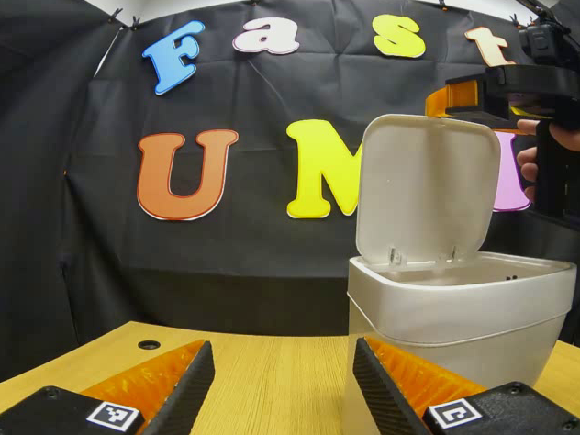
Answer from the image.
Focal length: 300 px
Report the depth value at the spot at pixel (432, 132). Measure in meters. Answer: That's 0.313 meters.
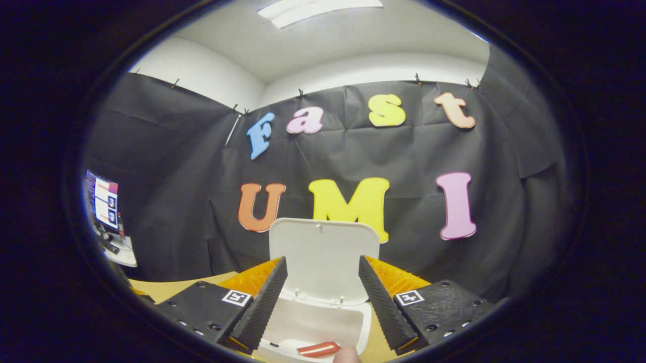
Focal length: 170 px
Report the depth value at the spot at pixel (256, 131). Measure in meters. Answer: That's 0.994 meters.
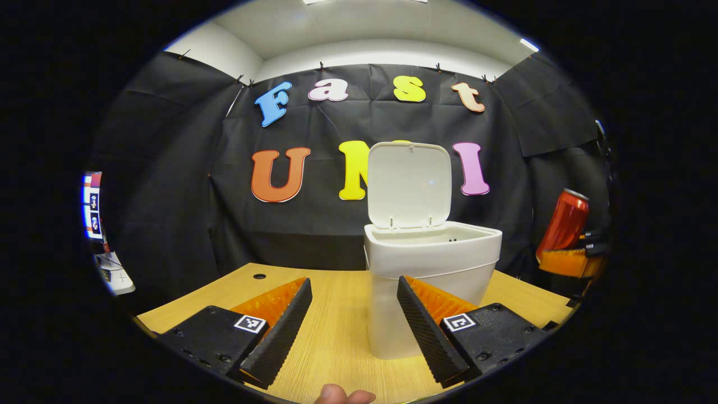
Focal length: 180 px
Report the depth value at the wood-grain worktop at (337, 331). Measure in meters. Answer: That's 0.294 meters.
